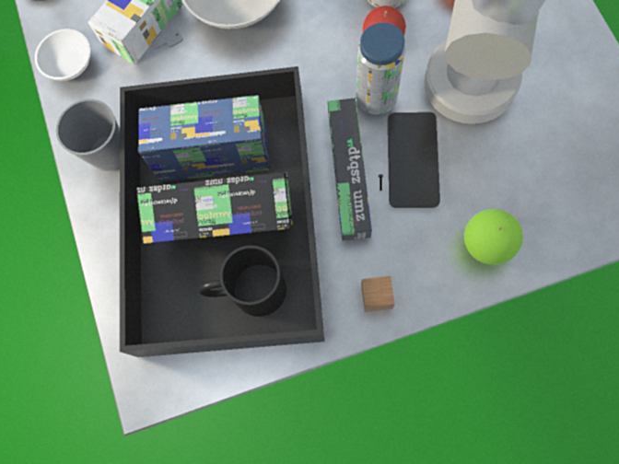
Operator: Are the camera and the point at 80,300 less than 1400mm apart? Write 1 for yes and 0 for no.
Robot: 0
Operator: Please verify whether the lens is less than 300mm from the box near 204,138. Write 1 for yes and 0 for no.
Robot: 0
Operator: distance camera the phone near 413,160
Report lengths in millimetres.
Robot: About 921mm.
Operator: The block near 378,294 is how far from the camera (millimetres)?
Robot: About 838mm.
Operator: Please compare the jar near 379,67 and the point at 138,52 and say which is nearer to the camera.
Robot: The jar near 379,67.
